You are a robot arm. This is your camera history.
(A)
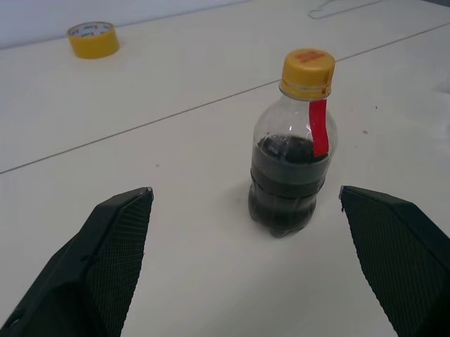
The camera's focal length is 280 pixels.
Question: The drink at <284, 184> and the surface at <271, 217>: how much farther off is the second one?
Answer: Around 0.032 m

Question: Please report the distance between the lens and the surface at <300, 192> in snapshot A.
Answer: Around 0.208 m

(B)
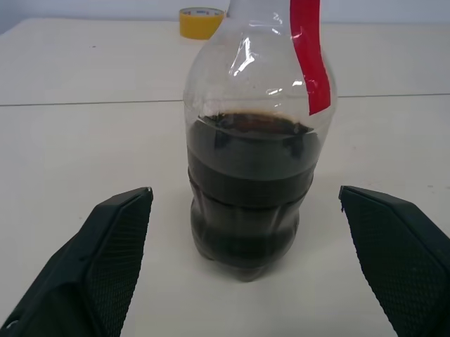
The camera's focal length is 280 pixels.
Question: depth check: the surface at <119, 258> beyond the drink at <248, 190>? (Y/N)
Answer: N

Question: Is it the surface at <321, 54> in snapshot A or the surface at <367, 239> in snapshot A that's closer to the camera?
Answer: The surface at <367, 239> in snapshot A

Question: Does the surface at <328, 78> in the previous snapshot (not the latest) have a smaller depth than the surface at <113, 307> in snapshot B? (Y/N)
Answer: N

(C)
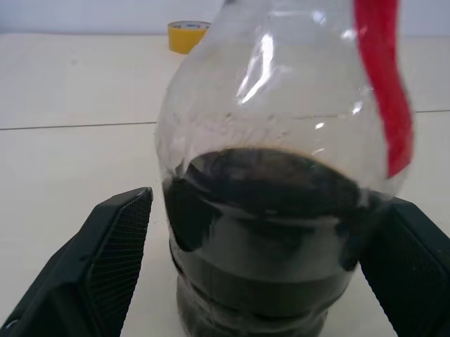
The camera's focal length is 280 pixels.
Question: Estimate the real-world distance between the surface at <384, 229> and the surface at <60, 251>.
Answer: Around 0.084 m

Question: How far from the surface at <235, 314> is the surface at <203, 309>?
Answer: Around 0.017 m

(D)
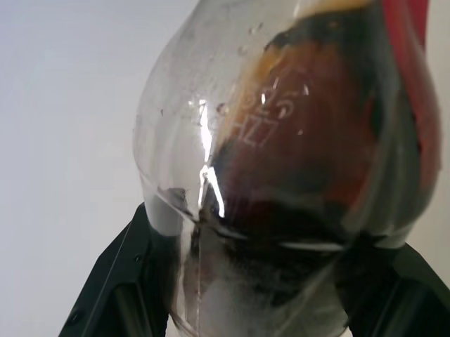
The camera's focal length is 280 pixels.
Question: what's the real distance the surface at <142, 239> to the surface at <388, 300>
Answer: Around 0.063 m

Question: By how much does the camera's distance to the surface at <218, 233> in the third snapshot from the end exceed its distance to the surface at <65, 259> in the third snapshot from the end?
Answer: Around 0.084 m

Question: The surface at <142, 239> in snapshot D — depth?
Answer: Around 0.069 m

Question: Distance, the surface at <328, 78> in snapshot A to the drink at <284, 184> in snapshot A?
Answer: Around 0.082 m

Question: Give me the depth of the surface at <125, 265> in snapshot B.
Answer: Around 0.076 m

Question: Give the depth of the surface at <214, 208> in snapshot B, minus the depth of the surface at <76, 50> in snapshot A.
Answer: -0.392 m

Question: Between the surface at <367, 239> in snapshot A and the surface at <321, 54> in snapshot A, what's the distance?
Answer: Around 0.112 m

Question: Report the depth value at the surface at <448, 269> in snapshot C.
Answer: Around 0.059 m

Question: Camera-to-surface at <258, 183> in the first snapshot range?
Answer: Around 0.222 m

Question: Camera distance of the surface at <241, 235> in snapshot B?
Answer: Around 0.139 m

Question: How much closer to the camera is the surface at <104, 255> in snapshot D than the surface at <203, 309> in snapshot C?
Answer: 0.021 m

